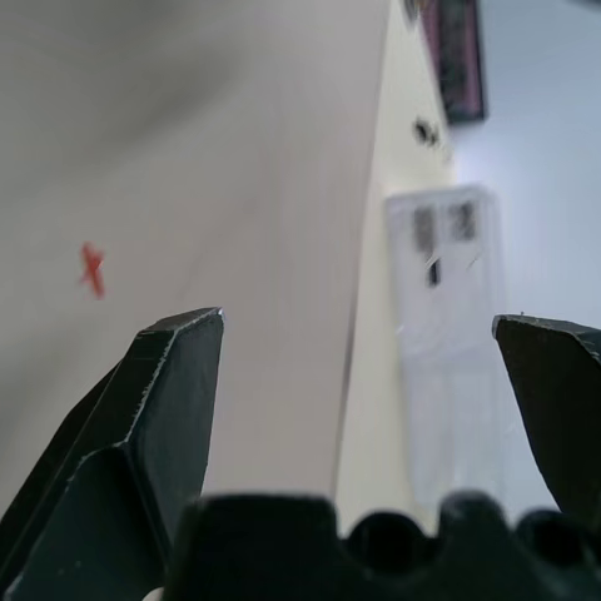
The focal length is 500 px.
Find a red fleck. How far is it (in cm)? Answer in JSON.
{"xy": [93, 257], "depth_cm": 14.7}
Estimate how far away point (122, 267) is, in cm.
15.8
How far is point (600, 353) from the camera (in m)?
0.071
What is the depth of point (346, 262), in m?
0.359
